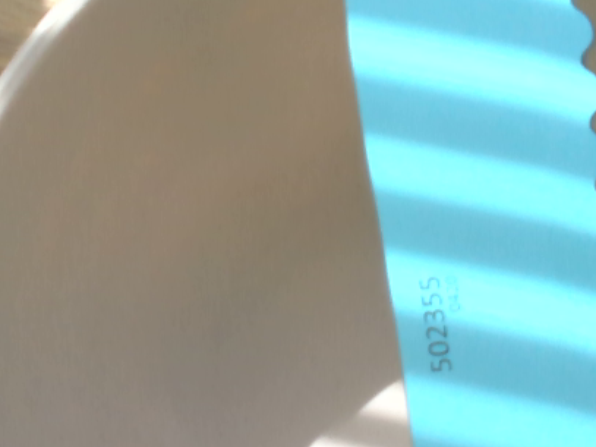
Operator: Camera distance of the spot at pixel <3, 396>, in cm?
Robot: It's 15.8 centimetres away.
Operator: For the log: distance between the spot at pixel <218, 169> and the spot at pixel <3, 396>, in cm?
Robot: Straight line: 7.3 centimetres.
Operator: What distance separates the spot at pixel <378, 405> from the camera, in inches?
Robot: The spot at pixel <378, 405> sits about 9.1 inches away.
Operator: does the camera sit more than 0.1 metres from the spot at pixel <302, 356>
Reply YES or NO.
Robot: YES
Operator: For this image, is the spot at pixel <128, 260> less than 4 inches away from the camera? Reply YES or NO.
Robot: NO
